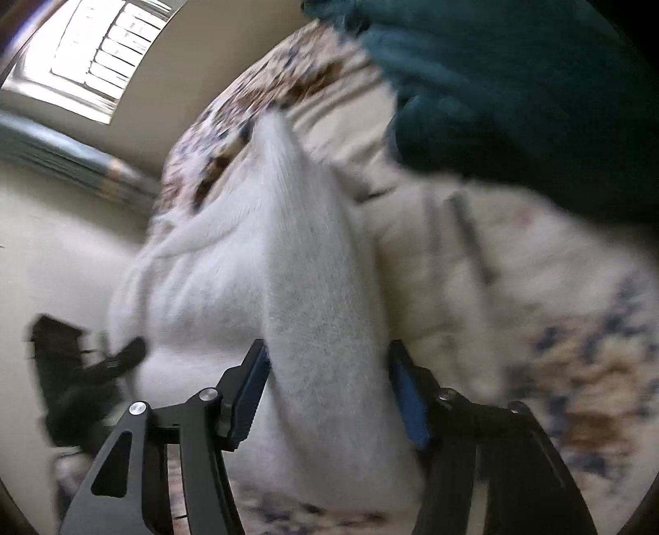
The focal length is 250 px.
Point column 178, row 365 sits 0.122m from the camera.
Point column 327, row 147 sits 0.320m from the camera.
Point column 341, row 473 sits 0.079m from the camera.
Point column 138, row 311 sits 0.144m from the camera.
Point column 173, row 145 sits 1.189m from the camera.
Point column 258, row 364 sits 0.091m from the camera.
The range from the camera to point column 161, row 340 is 0.133m.
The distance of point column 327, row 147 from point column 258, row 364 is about 0.314m.
